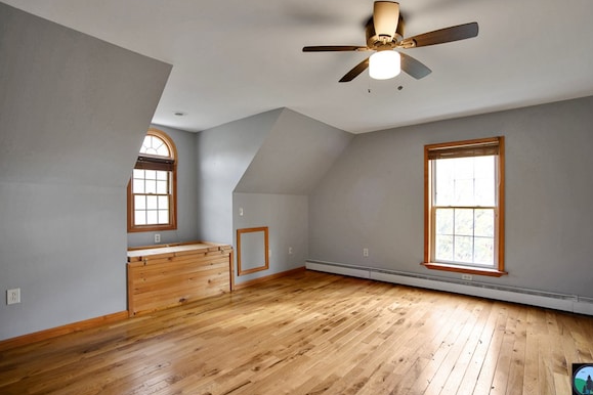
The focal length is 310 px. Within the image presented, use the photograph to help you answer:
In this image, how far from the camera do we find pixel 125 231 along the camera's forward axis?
3461mm

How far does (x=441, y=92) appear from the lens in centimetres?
330

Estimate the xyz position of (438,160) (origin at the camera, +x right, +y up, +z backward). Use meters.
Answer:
(2.07, 0.54, -4.49)

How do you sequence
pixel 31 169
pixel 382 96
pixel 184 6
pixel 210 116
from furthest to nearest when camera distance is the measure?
pixel 210 116, pixel 382 96, pixel 31 169, pixel 184 6

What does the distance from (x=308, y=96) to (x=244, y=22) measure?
1484mm

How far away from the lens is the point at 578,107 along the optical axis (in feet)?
11.4

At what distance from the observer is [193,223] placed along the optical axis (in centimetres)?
493

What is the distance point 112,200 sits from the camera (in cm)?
338

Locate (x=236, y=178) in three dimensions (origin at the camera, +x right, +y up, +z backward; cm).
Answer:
(-86, 27, -439)

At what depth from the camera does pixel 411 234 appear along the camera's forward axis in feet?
15.2

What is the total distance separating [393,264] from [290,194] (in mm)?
2088

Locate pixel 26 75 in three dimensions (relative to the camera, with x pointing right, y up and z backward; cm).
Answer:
(-196, 88, -222)

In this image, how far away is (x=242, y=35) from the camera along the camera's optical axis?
2.18m

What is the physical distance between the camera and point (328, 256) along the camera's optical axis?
18.3 feet

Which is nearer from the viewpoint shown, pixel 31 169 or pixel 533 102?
pixel 31 169

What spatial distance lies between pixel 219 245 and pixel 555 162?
438cm

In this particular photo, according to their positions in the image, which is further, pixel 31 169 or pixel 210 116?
pixel 210 116

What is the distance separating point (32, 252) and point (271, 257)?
10.1 ft

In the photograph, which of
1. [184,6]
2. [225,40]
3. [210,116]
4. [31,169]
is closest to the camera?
[184,6]

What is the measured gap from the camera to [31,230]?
2840 mm

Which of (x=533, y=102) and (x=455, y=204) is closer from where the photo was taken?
(x=533, y=102)

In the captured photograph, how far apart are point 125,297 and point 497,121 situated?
196 inches

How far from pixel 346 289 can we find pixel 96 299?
3122mm
